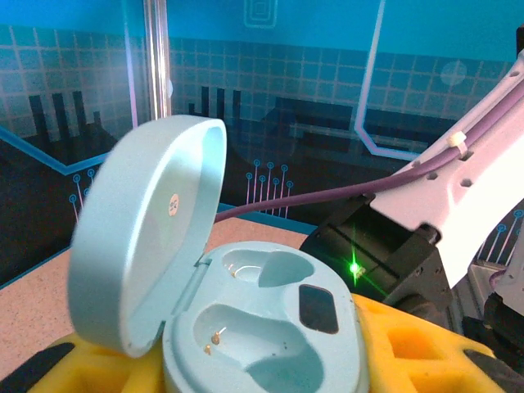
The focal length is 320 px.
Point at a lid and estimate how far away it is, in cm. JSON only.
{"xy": [126, 309], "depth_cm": 4.7}
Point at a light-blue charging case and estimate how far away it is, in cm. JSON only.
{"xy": [223, 307], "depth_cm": 6.6}
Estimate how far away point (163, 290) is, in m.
0.070
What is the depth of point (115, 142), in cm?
73.3
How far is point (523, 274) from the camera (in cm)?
34.7
